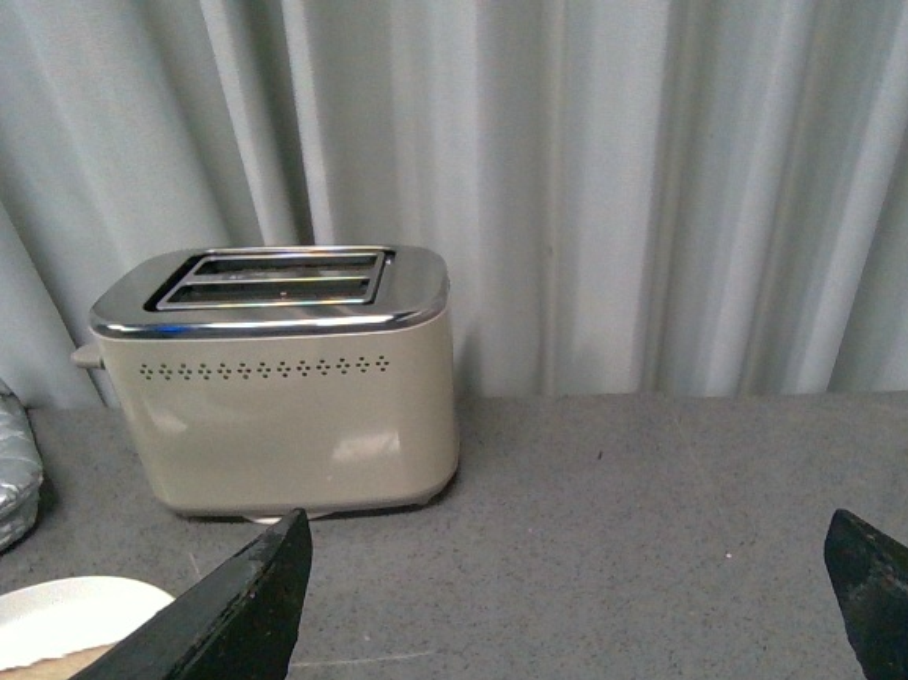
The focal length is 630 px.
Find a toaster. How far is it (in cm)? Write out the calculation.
Pixel: (280, 373)
Endpoints: (113, 387), (453, 376)
Size in the image = √((453 − 113)² + (387 − 376)²) = 340 px
Actual size ≈ 24.0 cm
Depth = focal length × actual size / size in the image = 630 × 24.0 / 340 = 44.5 cm
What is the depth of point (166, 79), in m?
0.524
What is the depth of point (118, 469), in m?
0.574
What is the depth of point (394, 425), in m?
0.466
